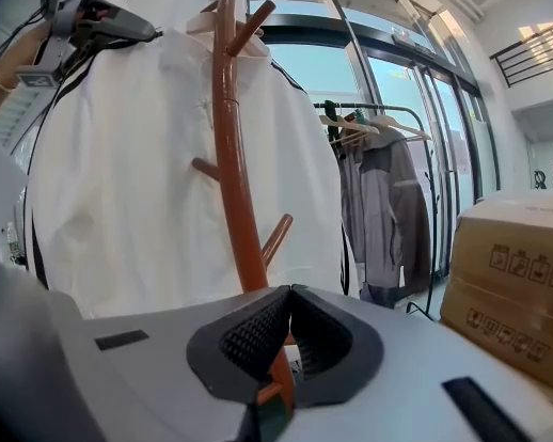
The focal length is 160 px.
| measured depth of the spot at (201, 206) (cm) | 23.2 |
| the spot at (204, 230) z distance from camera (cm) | 23.6 |
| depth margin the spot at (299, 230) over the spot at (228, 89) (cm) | 12.8 |
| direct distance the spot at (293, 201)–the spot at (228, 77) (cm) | 20.4 |
